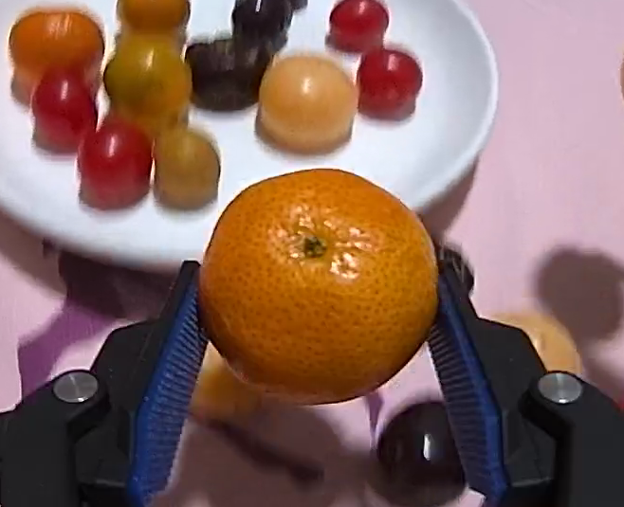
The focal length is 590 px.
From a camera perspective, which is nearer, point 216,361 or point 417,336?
point 417,336

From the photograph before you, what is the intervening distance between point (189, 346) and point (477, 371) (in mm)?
51

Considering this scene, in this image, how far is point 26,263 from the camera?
20.6 centimetres

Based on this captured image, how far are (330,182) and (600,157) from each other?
217 millimetres

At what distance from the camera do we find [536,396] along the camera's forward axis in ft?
0.258

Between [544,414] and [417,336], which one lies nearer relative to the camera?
[544,414]

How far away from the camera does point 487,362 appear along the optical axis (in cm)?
9.0

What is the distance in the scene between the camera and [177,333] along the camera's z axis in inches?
3.95

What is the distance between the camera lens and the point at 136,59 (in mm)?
217

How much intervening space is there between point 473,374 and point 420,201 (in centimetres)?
11.3

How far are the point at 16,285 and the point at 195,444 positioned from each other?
90 mm

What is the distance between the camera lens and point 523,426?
0.077 m

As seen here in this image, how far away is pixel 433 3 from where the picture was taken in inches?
11.31

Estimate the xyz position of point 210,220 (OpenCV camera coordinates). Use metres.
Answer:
(-0.039, -0.012, 0.219)

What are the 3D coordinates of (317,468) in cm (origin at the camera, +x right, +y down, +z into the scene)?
(0.2, 6.9, 17.7)

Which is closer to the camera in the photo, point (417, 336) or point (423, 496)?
point (417, 336)

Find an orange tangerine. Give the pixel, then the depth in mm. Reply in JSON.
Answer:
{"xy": [319, 285], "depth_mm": 98}

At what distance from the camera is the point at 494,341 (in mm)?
95
